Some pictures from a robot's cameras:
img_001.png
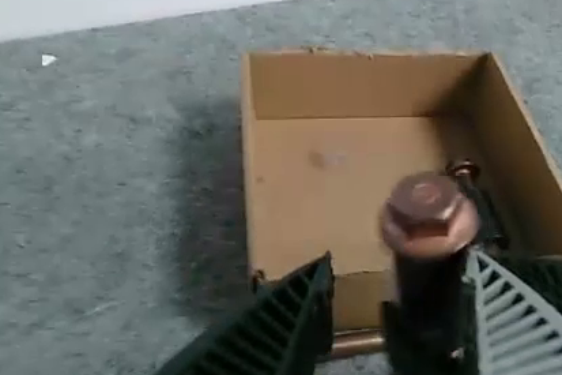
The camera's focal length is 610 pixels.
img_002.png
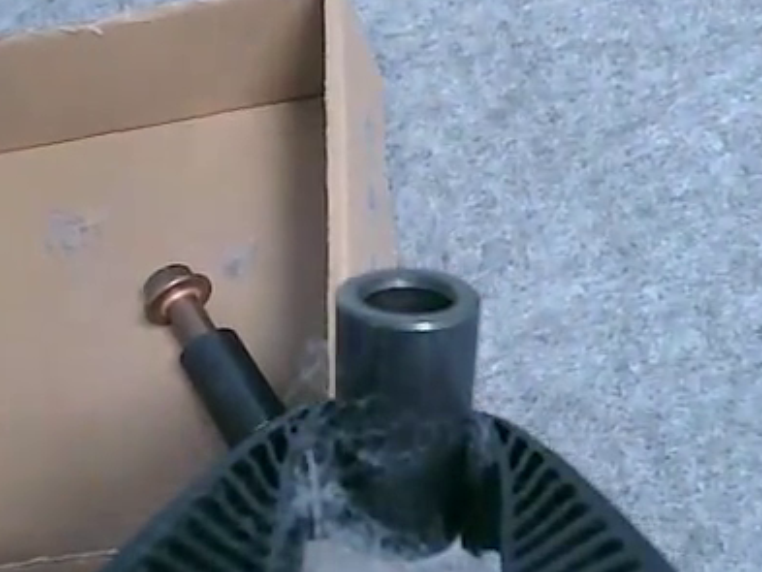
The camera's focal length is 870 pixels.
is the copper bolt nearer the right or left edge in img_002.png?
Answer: Left
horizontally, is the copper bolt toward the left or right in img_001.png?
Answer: Right
